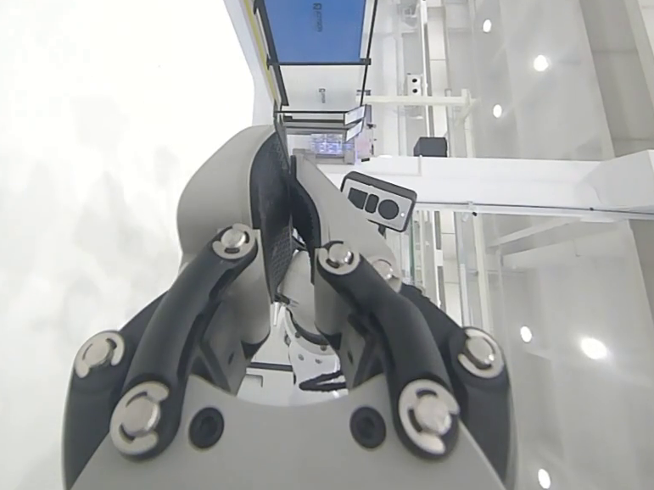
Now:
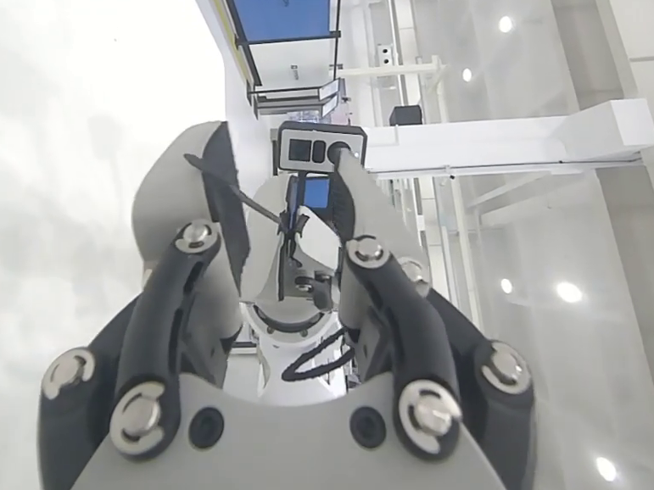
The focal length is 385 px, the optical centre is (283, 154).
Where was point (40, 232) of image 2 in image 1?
[75, 236]
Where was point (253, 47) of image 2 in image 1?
[283, 68]
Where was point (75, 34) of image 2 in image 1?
[124, 56]
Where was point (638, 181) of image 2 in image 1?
out of view
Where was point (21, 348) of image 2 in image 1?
[47, 344]
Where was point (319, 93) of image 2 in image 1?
[344, 118]
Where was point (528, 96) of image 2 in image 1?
[562, 138]
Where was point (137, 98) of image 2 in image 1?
[173, 116]
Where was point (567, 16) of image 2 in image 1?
[606, 61]
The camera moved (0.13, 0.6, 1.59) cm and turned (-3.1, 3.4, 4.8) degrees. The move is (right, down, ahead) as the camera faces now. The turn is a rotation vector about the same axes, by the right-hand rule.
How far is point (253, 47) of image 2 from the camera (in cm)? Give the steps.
Match in image 1: (283, 68)
Lens distortion: small
With the camera's turn undone = (283, 68) rotated by (3.1, -3.4, -4.8) degrees = (252, 47)
Parallax in x = 252 - 253 = -1 px, too small to triangulate
Depth ≈ 358.4 cm
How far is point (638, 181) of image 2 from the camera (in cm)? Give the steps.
Match in image 1: out of view, so can't triangulate
Depth ≈ 260.2 cm
